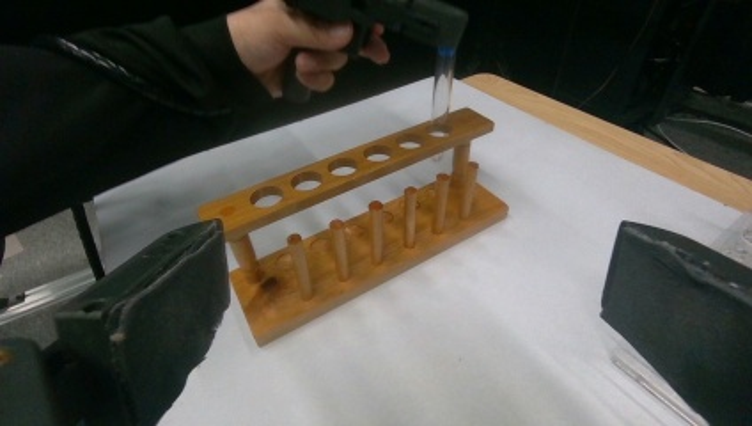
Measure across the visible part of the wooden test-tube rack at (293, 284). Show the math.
Real span ~ 10.3 cm
Edges: (339, 155), (394, 276)
Span in the image = sqrt((394 - 339)**2 + (276 - 155)**2) = 133 px
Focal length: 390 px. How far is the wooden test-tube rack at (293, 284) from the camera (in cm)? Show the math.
Depth = focal length * real span / span in the image = 390 * 10.3 / 133 = 30.2 cm
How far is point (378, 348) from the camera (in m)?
0.27
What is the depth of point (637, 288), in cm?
7.7
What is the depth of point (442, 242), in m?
0.32
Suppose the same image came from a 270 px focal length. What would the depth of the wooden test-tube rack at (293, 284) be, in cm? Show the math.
Depth = focal length * real span / span in the image = 270 * 10.3 / 133 = 20.9 cm
